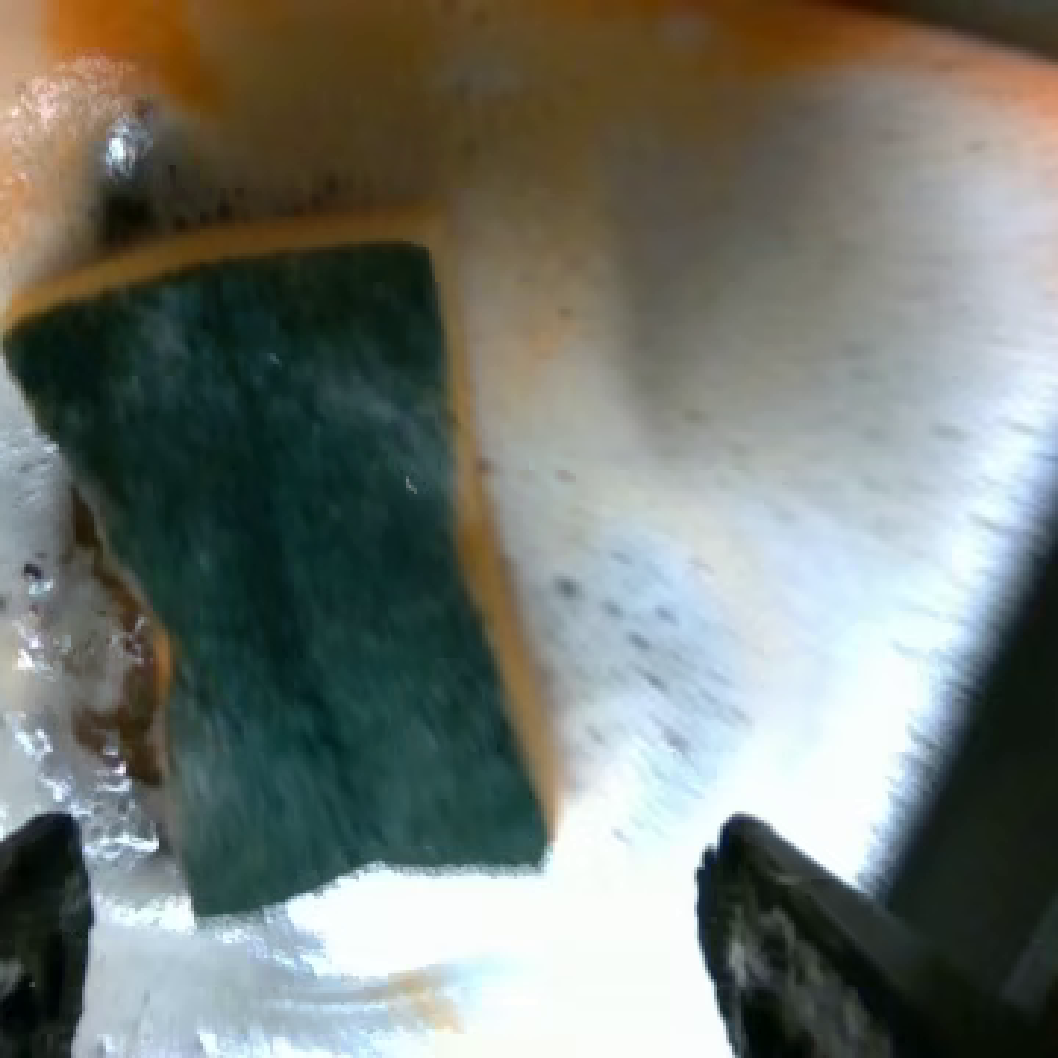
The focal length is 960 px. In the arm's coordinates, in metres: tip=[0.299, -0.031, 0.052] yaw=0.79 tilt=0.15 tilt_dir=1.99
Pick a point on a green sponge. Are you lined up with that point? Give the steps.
Green sponge: at (286, 574)
Where the gripper would land: (376, 723)
Gap right in the image ~ -0.011 m
Gap up in the image ~ 0.021 m
Image right, in the arm's axes = (cos(yaw), sin(yaw)) = (cos(0.79), sin(0.79)) = (0.704, 0.710)
Image up, in the arm's axes = (-sin(yaw), cos(yaw)) = (-0.710, 0.704)
Move = gap right * image right + gap up * image up = -0.011 * (0.704, 0.710) + 0.021 * (-0.710, 0.704) = (-0.023, 0.007) m
Goal = tip + move = (0.299, -0.031) + (-0.023, 0.007) = (0.276, -0.024) m
Length of the move = sqrt((-0.023)**2 + 0.007**2) = 0.024 m
Lined up (within 0.02 m)? 0.024 >= 0.02, so no
